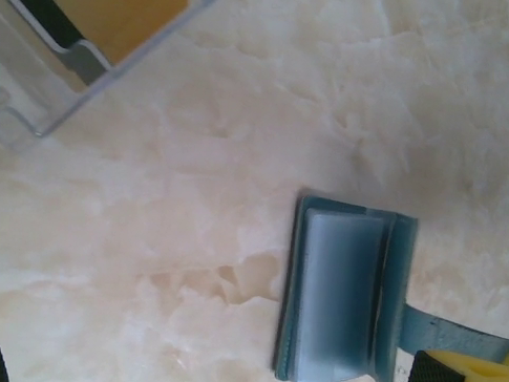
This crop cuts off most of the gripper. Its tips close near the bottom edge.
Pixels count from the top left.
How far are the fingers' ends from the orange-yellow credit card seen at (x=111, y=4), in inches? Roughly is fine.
approx 4 inches
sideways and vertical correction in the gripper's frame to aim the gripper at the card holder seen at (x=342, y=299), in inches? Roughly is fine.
3 inches right; 3 inches down
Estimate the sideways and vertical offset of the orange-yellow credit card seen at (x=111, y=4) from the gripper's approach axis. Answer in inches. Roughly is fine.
1 inch left, 3 inches up
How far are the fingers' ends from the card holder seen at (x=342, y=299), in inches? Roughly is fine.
approx 6 inches
